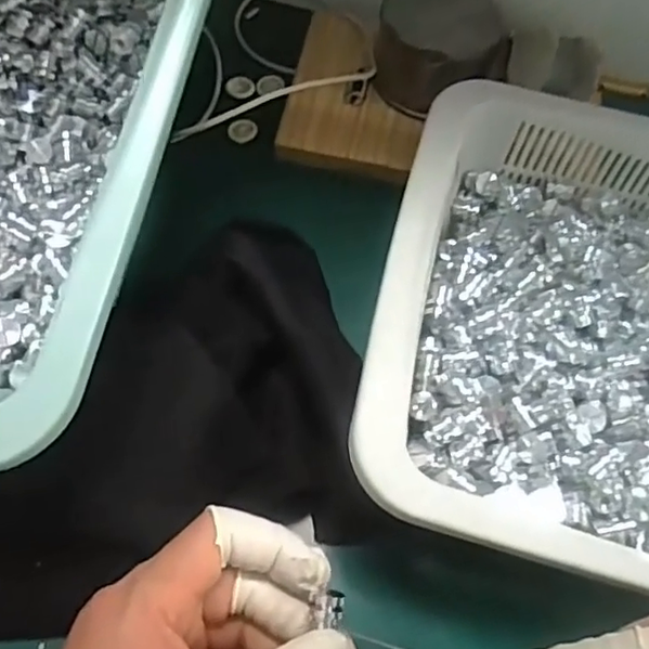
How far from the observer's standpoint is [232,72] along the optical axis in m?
0.46

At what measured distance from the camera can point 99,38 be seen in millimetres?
367

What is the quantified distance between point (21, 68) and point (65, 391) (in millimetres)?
214

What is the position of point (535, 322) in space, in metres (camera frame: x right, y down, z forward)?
(0.098, -0.001, 0.310)

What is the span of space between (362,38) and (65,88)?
21.5 cm

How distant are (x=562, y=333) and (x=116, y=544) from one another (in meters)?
0.23

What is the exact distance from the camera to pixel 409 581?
327 millimetres

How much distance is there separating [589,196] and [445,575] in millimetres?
227

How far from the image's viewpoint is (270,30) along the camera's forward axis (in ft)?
1.59

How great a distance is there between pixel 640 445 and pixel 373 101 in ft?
0.91

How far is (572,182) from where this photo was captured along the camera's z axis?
384 millimetres

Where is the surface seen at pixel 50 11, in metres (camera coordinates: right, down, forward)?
(-0.154, -0.175, 0.372)

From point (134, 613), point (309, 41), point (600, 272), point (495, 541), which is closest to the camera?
point (134, 613)

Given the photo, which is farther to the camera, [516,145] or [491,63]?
[491,63]

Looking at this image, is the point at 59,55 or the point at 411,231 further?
the point at 59,55

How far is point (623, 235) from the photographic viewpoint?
0.36 metres

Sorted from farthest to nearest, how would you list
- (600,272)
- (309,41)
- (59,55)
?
1. (309,41)
2. (59,55)
3. (600,272)

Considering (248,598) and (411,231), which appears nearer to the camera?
(248,598)

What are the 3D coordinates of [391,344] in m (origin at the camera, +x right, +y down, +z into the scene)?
(0.029, 0.008, 0.284)

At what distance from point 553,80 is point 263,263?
22.4cm

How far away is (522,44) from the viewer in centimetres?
40.8

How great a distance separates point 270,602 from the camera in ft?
0.83

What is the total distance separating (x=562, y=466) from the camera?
290mm
